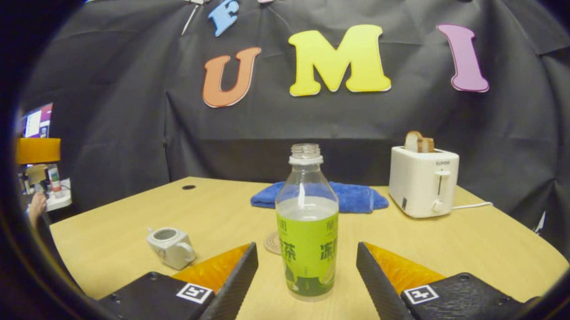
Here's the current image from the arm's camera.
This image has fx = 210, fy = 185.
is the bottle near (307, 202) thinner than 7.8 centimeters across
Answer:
yes
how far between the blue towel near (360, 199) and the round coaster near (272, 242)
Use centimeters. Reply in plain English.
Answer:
In the real scene, the blue towel near (360, 199) and the round coaster near (272, 242) are separated by 26.2 centimeters, point to point.
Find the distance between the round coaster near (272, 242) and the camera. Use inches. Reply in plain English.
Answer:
From the viewpoint of this photo, the round coaster near (272, 242) is 13.3 inches away.
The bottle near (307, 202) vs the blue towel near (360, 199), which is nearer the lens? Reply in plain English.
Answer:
From the camera's viewpoint, the closer of the bottle near (307, 202) and the blue towel near (360, 199) is the bottle.
